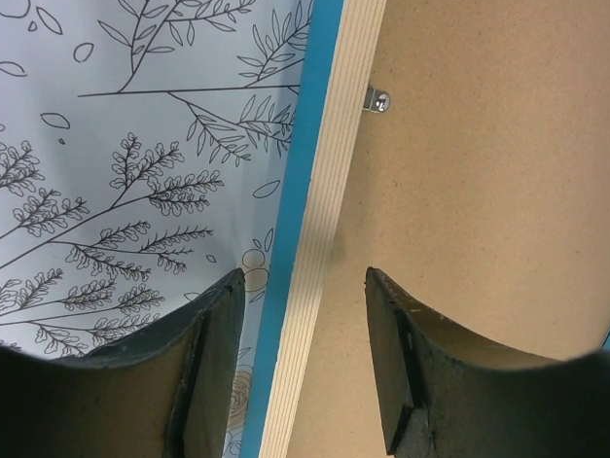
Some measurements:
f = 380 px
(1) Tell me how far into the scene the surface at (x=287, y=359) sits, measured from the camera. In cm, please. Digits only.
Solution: 15.2
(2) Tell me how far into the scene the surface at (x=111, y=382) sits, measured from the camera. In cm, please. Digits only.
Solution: 5.0
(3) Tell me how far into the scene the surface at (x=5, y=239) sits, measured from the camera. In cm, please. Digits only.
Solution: 11.4
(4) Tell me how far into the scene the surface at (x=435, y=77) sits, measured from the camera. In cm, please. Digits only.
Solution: 14.5
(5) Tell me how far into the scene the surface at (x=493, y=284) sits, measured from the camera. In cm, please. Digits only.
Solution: 21.8
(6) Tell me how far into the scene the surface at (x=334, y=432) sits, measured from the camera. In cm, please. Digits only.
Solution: 20.5
